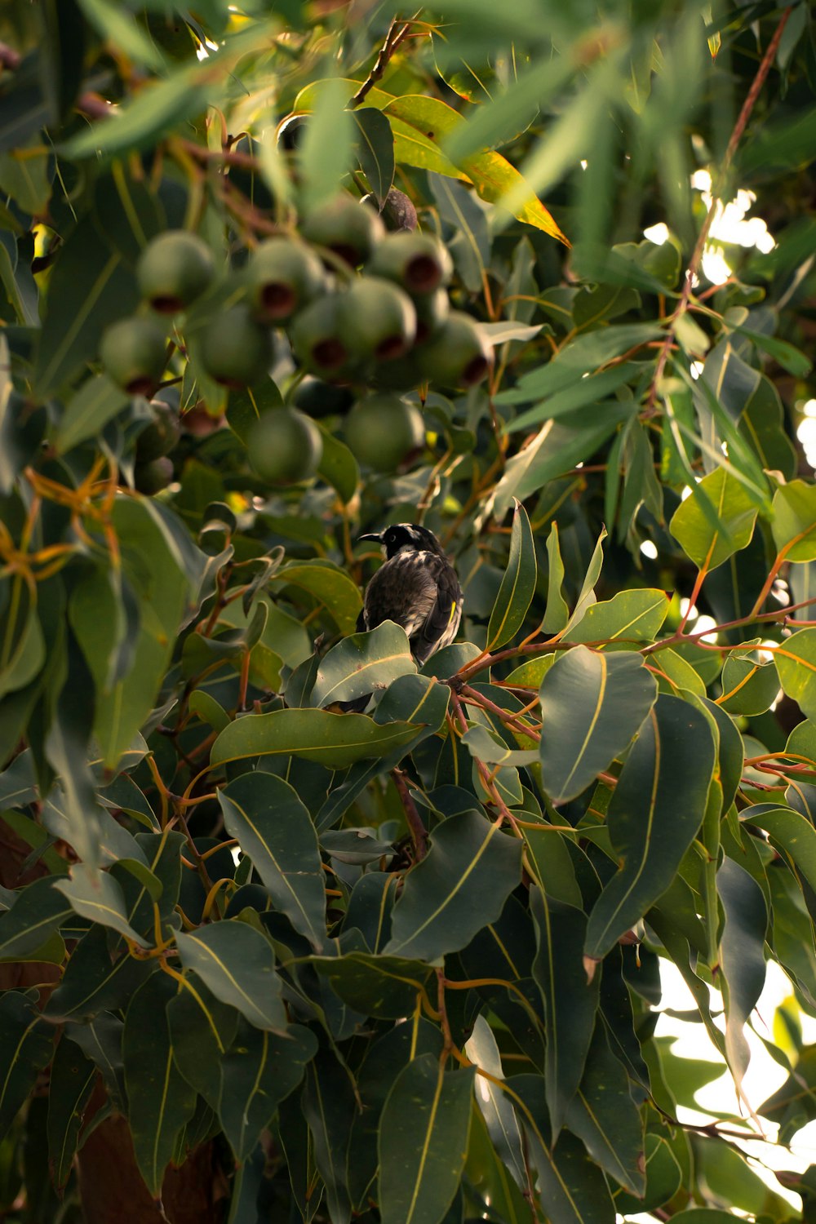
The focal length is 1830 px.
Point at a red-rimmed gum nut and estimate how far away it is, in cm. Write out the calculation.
Location: (411, 262)
Endpoints: (372, 255), (453, 269)
Span in pixels = sqrt((453 - 372)^2 + (269 - 255)^2) = 82 px
Actual span ≈ 3.2 cm
Depth = focal length * actual span / span in pixels = 1830 * 3.2 / 82 = 71.4 cm
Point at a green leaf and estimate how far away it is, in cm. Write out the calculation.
Location: (654, 815)
Endpoints: (605, 955), (690, 705)
Span in pixels = sqrt((690 - 605)^2 + (955 - 705)^2) = 264 px
Actual span ≈ 13.4 cm
Depth = focal length * actual span / span in pixels = 1830 * 13.4 / 264 = 92.9 cm
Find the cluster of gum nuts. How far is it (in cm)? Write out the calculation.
Location: (327, 330)
Endpoints: (103, 352), (477, 325)
Span in pixels = sqrt((477 - 103)^2 + (352 - 325)^2) = 375 px
Actual span ≈ 14.6 cm
Depth = focal length * actual span / span in pixels = 1830 * 14.6 / 375 = 71.2 cm
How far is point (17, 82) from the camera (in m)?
0.776
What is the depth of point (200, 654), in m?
1.253
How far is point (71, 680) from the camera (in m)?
0.799
